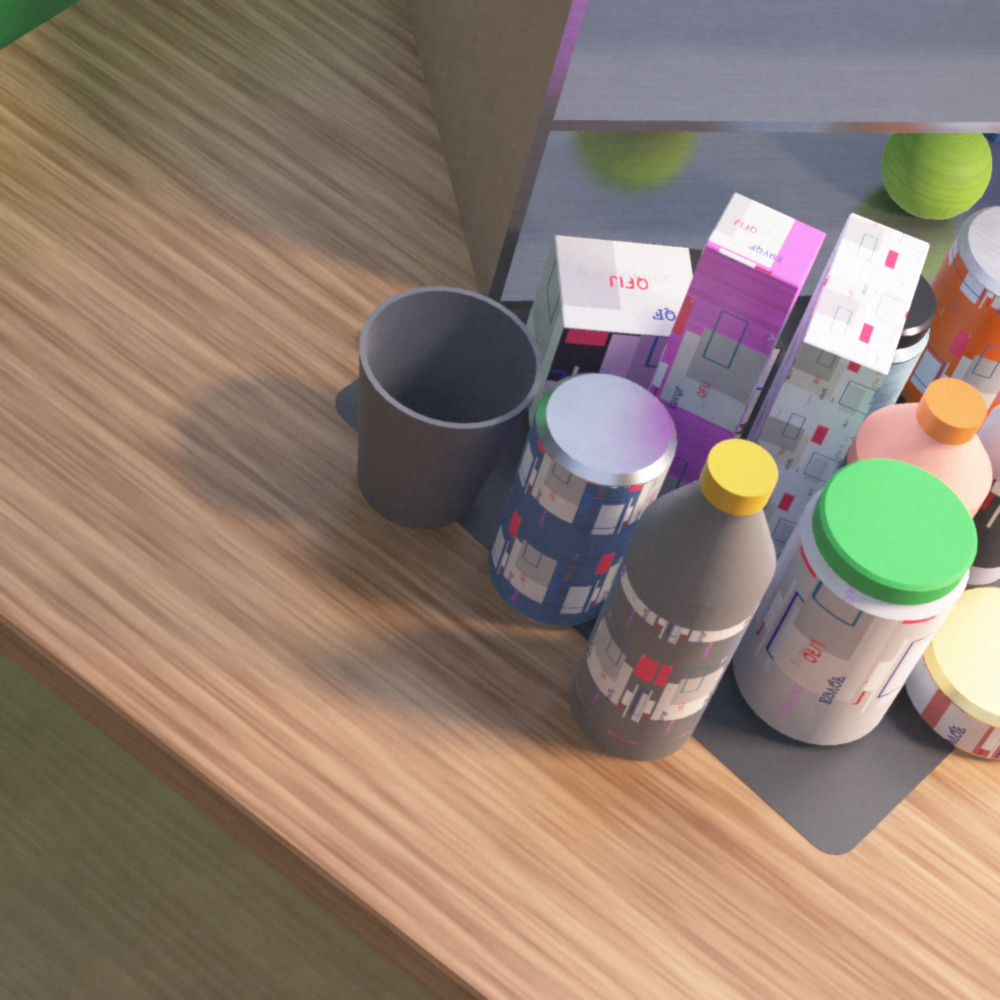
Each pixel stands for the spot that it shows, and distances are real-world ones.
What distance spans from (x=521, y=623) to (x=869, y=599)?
0.18m

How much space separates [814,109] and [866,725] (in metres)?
0.32

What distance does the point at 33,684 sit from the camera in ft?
5.80

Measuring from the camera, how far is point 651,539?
3.026 ft

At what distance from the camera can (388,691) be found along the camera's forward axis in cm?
101.5

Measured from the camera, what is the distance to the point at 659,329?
1077 mm

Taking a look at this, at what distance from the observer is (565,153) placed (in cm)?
125.1

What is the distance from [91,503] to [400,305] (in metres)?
0.18

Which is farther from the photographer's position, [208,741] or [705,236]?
[705,236]

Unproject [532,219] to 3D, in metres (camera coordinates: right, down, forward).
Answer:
(0.018, -0.158, 1.212)

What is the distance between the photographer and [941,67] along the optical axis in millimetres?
1151

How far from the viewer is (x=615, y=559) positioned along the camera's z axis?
3.333 ft

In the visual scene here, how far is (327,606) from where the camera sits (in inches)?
40.84

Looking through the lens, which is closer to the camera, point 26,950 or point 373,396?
point 373,396

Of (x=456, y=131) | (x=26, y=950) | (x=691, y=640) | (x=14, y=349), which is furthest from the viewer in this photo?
(x=26, y=950)

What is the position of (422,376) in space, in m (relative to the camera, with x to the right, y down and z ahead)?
(-0.039, -0.062, 1.080)

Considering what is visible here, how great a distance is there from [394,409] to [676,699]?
0.18 metres
